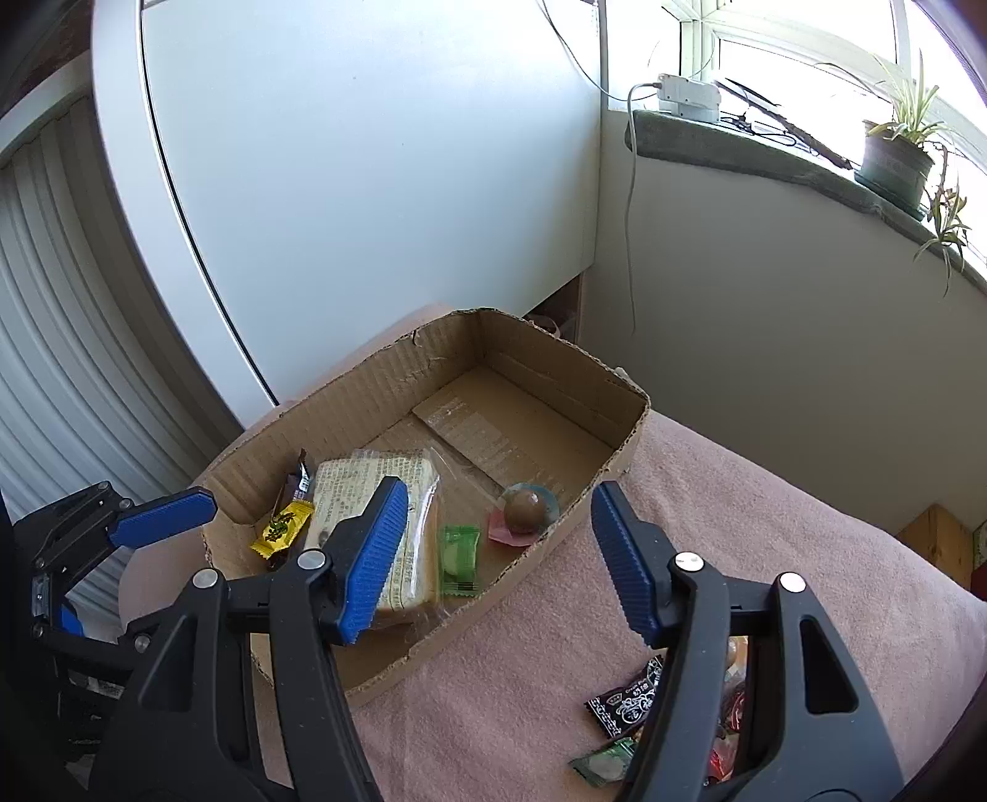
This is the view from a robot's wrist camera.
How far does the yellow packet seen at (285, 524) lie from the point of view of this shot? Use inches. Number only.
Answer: 7.3
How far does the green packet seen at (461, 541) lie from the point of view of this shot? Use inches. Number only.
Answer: 8.6
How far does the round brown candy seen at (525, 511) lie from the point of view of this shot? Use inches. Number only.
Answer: 8.5
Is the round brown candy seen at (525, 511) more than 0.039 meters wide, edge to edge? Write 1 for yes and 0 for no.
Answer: 0
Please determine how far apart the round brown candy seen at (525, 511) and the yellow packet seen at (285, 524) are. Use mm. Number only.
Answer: 142
